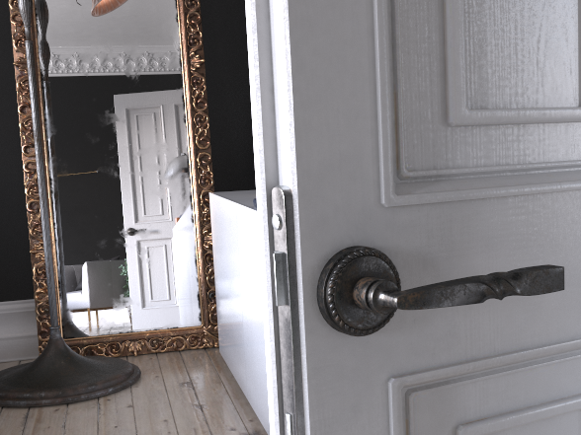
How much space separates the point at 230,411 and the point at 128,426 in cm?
42

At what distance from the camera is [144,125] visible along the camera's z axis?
4873mm

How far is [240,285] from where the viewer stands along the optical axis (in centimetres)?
367

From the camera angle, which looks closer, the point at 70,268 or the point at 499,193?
the point at 499,193

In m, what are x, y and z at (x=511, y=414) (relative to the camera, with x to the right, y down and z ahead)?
(0.23, 0.20, 0.87)

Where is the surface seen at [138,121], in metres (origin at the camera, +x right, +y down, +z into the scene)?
(-0.82, -0.52, 4.87)

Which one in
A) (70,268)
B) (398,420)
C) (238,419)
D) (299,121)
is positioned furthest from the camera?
(70,268)

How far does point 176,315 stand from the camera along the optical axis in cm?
489

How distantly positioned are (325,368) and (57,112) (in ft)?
14.0

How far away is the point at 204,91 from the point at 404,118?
4.19m

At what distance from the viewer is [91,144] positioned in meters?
4.81

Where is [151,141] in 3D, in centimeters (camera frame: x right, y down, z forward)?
(-75, -41, 488)

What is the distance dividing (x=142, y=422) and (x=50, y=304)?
0.94 metres

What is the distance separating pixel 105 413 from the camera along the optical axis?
379 cm

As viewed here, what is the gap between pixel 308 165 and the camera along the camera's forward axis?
2.43 feet

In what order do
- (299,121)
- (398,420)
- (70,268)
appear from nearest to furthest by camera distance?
1. (299,121)
2. (398,420)
3. (70,268)

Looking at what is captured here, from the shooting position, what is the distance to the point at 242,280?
11.8ft

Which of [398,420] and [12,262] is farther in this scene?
[12,262]

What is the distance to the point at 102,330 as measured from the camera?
4.81 metres

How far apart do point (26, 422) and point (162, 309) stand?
1254 mm

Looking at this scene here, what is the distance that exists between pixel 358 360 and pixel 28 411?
3.44 metres

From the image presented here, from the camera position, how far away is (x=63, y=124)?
4790 millimetres

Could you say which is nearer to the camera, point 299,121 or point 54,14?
point 299,121
